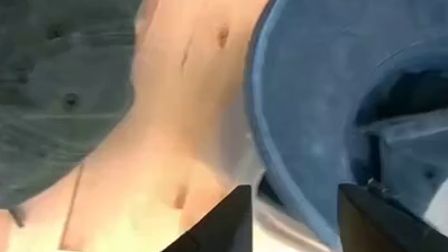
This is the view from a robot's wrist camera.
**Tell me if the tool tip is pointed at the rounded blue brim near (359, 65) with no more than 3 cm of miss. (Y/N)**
N

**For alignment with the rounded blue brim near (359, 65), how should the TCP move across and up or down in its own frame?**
Right by 3.8 cm, up by 2.8 cm.

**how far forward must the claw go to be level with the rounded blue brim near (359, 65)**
Approx. 9.6 cm.

